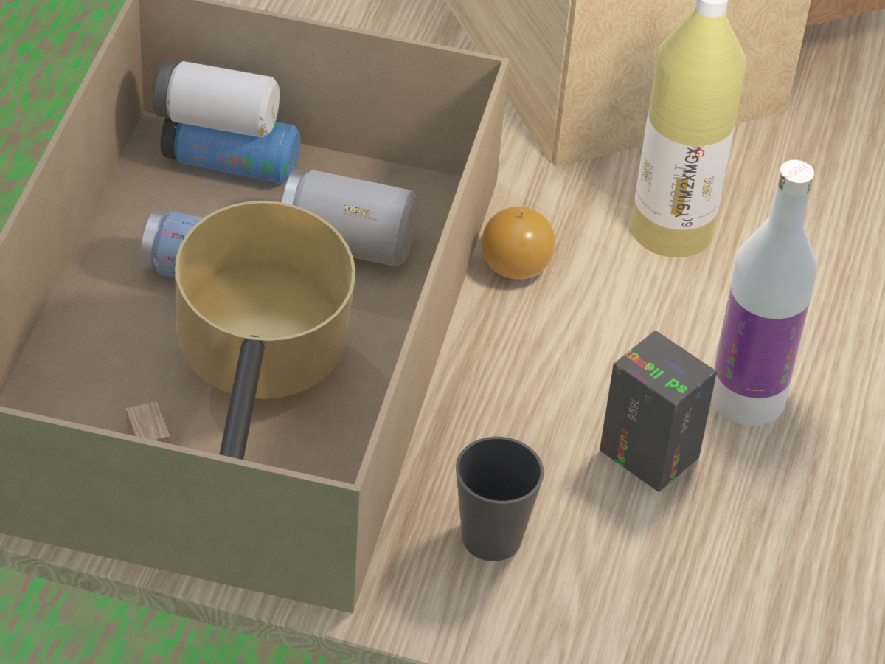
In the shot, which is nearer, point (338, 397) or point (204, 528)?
point (204, 528)

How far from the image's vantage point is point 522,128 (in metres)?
2.635

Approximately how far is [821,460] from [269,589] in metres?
0.556

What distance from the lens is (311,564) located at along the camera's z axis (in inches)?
83.63

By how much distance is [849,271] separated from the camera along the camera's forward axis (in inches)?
98.75

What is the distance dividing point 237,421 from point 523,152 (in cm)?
61.1

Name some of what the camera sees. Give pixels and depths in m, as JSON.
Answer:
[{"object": "block", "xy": [147, 422], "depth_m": 2.271}, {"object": "box", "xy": [657, 410], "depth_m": 2.215}]

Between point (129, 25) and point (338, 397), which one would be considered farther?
point (129, 25)

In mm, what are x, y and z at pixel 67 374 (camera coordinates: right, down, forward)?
(-365, 41, 2338)

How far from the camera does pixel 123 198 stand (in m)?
2.516

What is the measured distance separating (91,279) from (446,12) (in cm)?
58.4

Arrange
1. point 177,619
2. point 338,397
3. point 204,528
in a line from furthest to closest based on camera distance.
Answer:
point 177,619
point 338,397
point 204,528

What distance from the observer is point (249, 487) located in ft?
6.789

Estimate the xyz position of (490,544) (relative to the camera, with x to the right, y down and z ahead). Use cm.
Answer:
(4.4, 19.4, 219.0)

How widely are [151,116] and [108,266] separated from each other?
23.5 cm

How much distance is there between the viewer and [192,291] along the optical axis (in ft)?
7.722

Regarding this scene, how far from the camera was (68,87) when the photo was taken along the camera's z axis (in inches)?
157.71

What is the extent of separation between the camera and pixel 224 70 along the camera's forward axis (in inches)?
97.46
